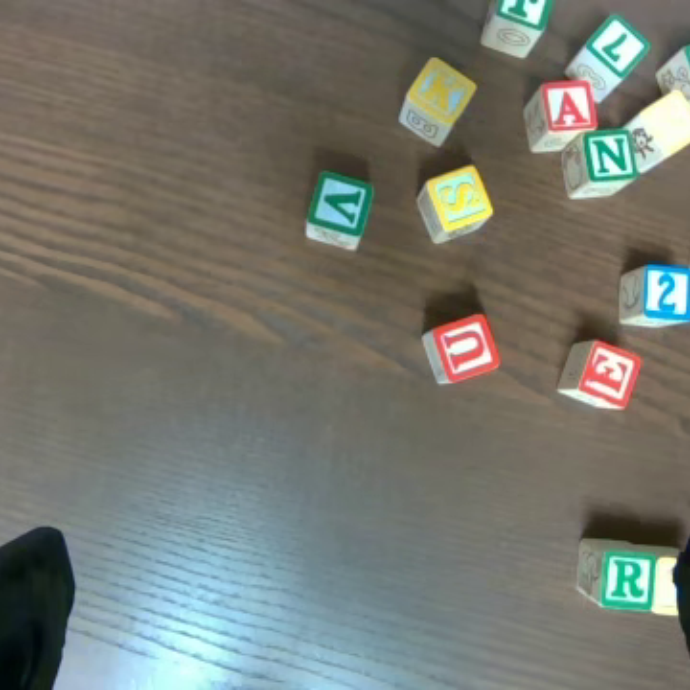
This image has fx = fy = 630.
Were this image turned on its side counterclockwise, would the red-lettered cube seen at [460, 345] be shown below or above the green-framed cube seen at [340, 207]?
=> above
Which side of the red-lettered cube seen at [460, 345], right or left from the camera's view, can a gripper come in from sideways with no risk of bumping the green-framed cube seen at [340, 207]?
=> right
